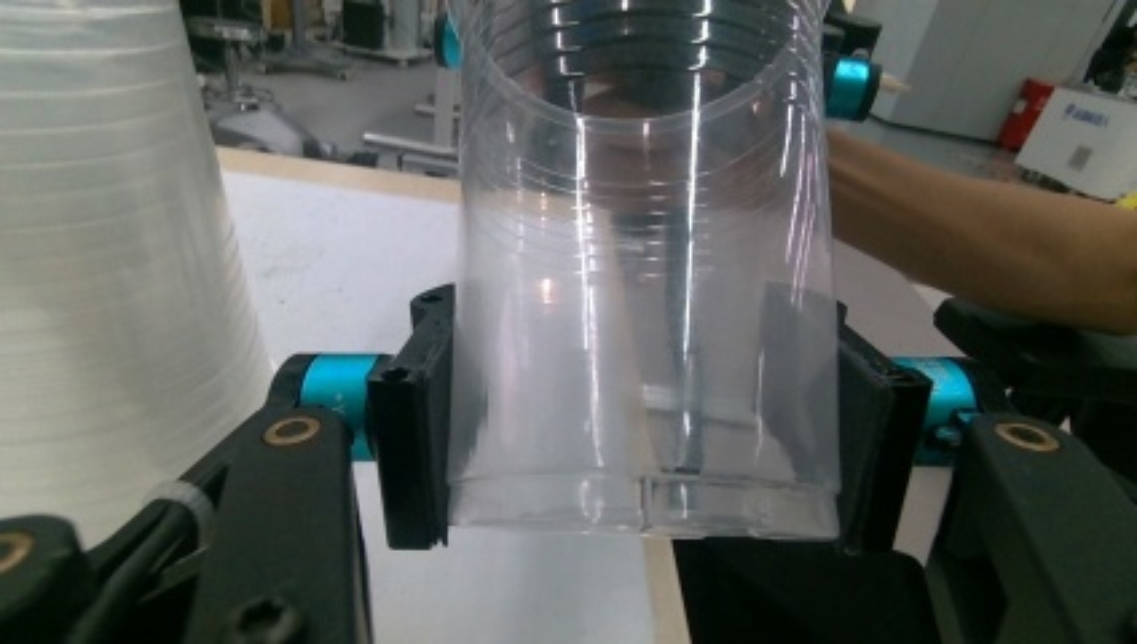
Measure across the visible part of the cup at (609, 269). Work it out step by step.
True span ≈ 5.4 cm
Edge pixels: (462, 269), (829, 269)
Span in pixels = 829 - 462 = 367 px
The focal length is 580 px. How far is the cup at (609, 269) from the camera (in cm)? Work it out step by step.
Depth = focal length · true span / span in pixels = 580 · 5.4 / 367 = 8.5 cm
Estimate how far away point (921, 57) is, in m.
3.907
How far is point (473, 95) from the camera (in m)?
0.088
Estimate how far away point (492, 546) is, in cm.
21.8
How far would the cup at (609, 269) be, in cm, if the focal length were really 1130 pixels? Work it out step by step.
Depth = focal length · true span / span in pixels = 1130 · 5.4 / 367 = 16.6 cm
